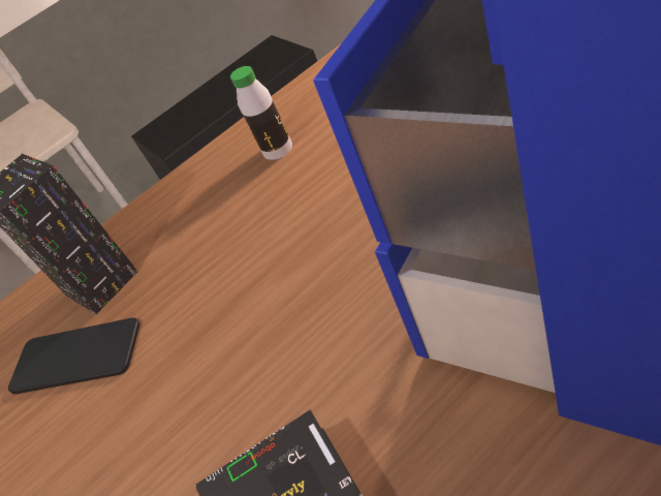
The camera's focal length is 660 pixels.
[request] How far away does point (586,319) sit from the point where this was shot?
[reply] 44.0 centimetres
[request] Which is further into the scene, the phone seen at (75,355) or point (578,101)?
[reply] the phone seen at (75,355)
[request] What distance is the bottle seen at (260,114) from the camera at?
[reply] 88.3 centimetres
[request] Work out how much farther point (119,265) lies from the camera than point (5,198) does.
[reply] 12.1 centimetres
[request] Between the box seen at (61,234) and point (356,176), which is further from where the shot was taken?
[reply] the box seen at (61,234)
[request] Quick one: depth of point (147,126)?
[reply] 255.8 centimetres
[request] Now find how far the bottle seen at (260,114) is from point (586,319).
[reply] 56.2 centimetres
